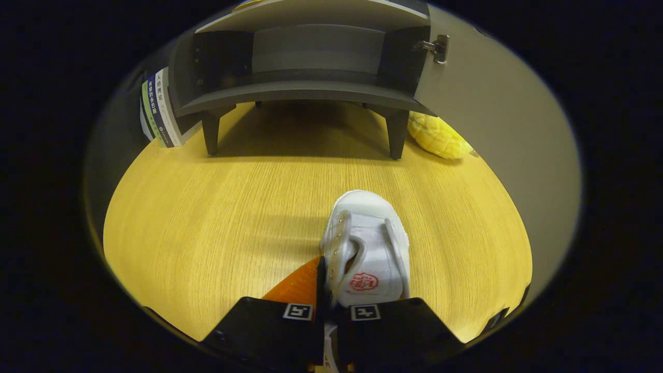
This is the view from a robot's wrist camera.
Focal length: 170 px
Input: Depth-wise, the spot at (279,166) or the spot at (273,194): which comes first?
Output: The spot at (273,194)
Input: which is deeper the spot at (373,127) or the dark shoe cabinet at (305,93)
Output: The spot at (373,127)
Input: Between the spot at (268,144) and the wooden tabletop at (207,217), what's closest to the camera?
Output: The wooden tabletop at (207,217)
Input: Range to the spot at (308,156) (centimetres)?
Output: 25.9 cm
